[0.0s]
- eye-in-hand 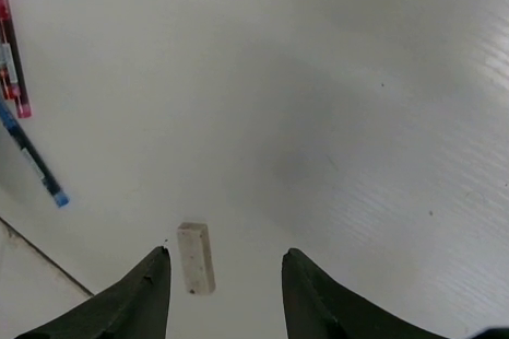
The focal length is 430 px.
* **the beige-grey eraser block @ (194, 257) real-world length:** 57 millimetres
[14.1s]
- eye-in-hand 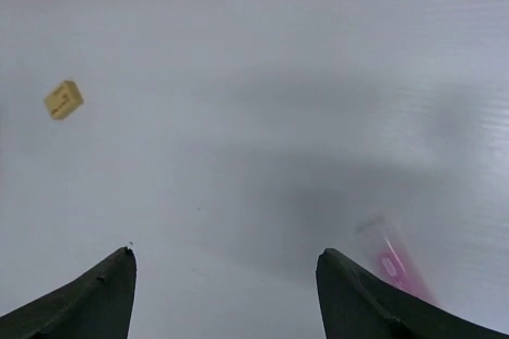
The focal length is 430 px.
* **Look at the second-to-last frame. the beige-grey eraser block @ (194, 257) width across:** 22 millimetres
